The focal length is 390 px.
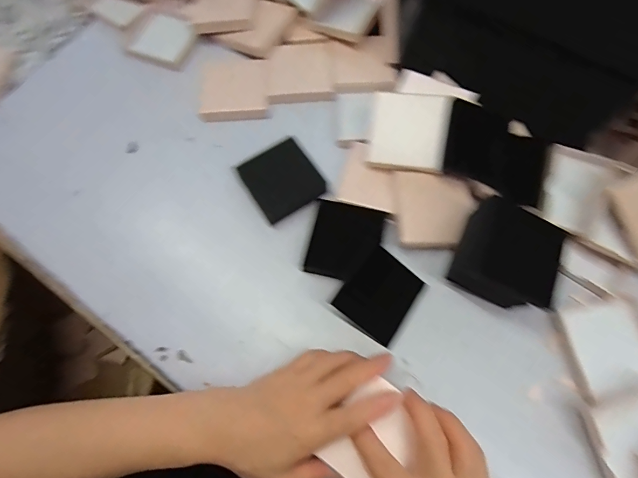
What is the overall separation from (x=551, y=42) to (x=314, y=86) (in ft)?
0.795

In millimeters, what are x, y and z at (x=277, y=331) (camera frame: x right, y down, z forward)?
(-39, 89, 375)

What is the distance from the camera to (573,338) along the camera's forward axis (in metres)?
0.342

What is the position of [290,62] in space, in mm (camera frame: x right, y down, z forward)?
(-32, -208, 460)

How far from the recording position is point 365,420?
29.4cm

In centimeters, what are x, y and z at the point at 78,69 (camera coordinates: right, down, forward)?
(-28.7, -20.4, 48.9)

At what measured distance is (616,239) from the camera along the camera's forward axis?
0.337 meters

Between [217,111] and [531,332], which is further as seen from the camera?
[217,111]

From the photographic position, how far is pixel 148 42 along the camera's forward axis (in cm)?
48.4

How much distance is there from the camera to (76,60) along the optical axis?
1.621 feet

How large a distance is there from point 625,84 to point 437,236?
0.671ft

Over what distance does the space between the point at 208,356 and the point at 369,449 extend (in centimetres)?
16.9

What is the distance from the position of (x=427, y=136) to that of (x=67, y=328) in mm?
1103

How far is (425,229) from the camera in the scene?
36.3 centimetres

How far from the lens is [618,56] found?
31.0 cm

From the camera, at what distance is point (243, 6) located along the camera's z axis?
474 millimetres

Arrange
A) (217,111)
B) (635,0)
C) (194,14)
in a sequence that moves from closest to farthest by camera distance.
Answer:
(635,0), (217,111), (194,14)

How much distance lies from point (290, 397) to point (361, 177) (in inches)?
8.59

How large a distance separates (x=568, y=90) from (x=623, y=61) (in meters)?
0.044

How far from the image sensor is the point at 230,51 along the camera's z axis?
0.463 m

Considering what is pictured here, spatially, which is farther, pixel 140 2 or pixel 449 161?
pixel 140 2

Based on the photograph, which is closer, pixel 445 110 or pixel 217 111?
pixel 445 110

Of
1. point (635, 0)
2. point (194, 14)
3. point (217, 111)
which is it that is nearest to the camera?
point (635, 0)
